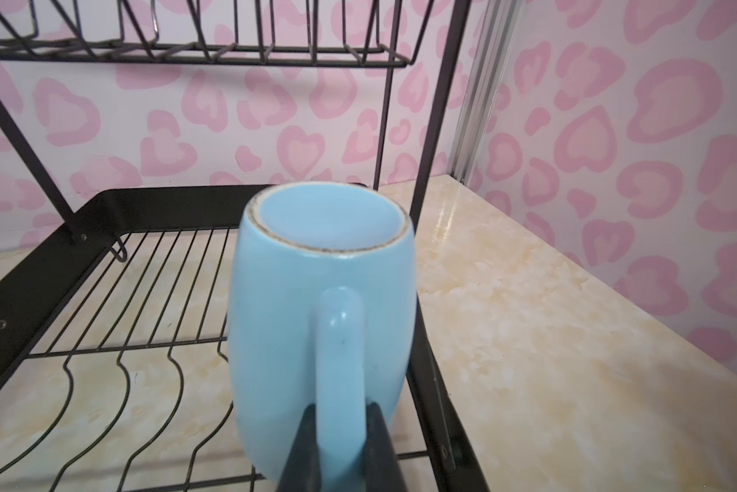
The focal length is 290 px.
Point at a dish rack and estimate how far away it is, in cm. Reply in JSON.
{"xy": [117, 239], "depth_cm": 31.7}
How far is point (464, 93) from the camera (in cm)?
47.9
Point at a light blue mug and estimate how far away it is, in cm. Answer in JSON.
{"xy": [321, 297], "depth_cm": 8.3}
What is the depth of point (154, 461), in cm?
17.2
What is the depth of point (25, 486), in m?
0.166
